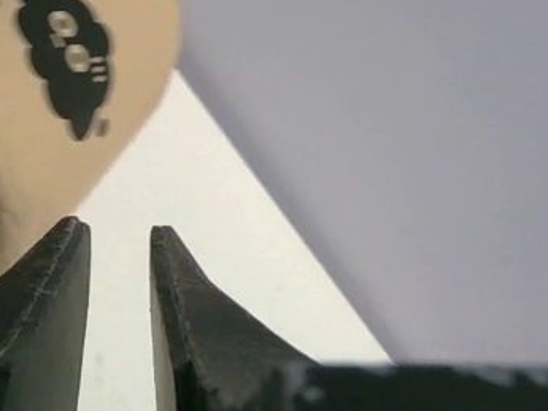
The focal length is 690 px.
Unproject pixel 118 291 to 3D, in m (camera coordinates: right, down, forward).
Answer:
(-0.076, 0.042, 0.330)

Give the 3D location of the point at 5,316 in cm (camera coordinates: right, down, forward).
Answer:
(-3.5, 1.5, 8.6)

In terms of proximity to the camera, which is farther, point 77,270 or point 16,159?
point 16,159

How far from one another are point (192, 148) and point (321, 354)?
17.6 cm

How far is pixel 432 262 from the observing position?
1.707 ft

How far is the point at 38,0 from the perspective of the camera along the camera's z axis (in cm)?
17.2

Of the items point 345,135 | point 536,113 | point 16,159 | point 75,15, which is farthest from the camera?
point 345,135

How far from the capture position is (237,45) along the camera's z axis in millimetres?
411

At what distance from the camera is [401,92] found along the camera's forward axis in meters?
0.419

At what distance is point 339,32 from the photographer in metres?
0.395

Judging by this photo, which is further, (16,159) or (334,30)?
(334,30)

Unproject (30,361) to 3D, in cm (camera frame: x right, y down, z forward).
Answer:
(-2.7, 1.8, 7.5)

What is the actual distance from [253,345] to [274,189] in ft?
1.344

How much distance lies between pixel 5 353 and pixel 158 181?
30.7 centimetres

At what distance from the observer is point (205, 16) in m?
0.401

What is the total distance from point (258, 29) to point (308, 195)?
137mm

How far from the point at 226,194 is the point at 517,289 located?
22.4 cm

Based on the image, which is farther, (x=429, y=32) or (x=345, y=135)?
(x=345, y=135)

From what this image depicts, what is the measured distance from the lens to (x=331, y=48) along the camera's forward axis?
15.91 inches

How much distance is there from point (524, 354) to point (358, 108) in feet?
0.859

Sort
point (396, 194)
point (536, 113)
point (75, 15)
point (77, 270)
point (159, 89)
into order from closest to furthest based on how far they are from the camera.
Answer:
1. point (77, 270)
2. point (75, 15)
3. point (159, 89)
4. point (536, 113)
5. point (396, 194)

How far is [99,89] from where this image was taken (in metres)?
0.190

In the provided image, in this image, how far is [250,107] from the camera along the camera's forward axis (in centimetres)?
44.5
